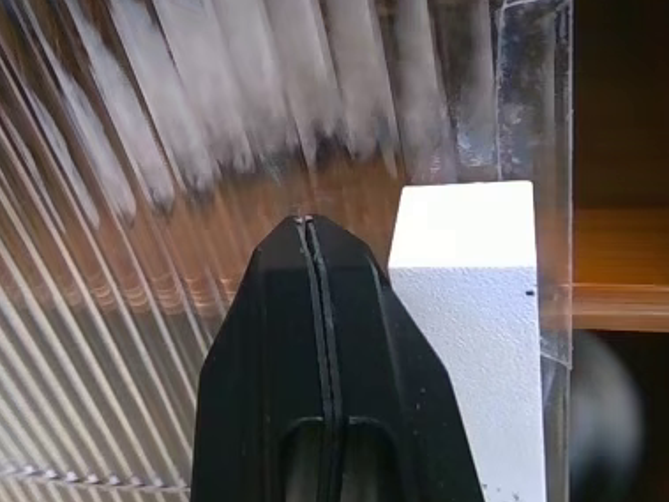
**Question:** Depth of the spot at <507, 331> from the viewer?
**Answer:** 10.5 centimeters.

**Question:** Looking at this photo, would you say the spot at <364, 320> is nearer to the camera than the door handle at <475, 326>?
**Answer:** Yes.

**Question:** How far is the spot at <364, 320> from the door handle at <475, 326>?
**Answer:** 2.9 centimeters.

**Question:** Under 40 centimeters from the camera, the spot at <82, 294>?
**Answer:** Yes.

